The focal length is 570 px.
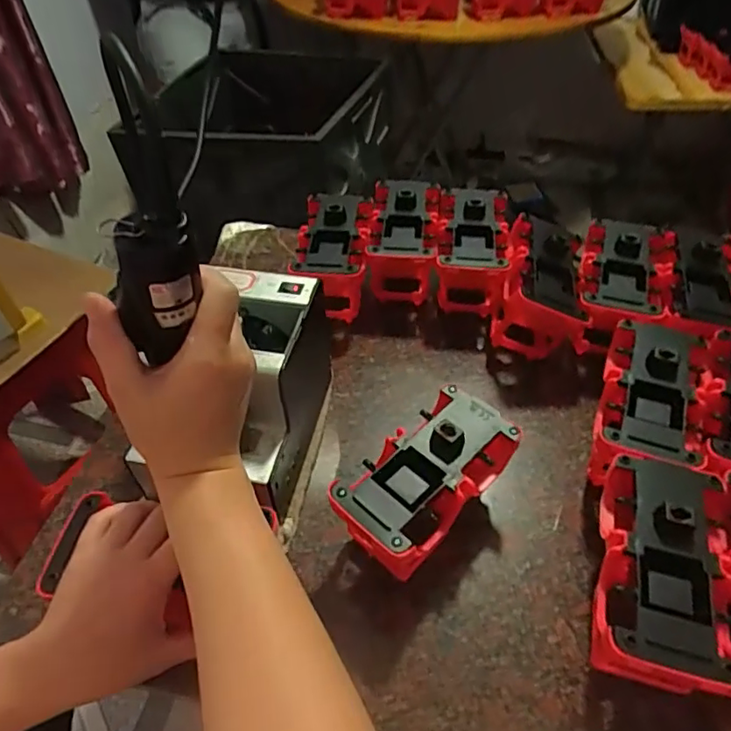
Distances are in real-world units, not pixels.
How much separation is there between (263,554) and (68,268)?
78.8 cm

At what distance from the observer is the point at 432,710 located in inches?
16.16

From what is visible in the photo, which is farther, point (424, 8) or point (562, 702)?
point (424, 8)

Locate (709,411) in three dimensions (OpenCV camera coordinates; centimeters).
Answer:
(29.4, 3.9, 49.0)

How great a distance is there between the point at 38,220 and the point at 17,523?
0.82 metres

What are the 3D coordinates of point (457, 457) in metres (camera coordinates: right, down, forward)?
(0.072, 0.072, 0.449)

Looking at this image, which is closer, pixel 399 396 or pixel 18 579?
pixel 18 579

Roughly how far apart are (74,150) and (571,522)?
4.766 feet

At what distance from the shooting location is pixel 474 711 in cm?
41.0

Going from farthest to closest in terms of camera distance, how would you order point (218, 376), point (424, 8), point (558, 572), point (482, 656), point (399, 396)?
point (424, 8), point (399, 396), point (558, 572), point (482, 656), point (218, 376)

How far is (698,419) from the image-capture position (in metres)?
0.49

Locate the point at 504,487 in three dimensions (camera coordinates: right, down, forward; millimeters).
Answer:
(129, 112, 530)

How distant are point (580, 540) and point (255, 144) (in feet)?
2.86

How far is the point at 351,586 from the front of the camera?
18.65 inches

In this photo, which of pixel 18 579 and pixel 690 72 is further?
pixel 690 72

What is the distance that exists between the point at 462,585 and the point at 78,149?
1.44 m

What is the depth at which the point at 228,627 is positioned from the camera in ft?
0.93

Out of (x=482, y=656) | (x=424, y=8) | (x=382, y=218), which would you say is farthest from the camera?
(x=424, y=8)

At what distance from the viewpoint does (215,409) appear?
32.1 centimetres

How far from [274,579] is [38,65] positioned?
1.34m

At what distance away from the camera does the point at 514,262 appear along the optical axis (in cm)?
62.3

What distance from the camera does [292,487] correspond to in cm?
51.2

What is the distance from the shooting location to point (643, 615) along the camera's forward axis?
0.37 meters
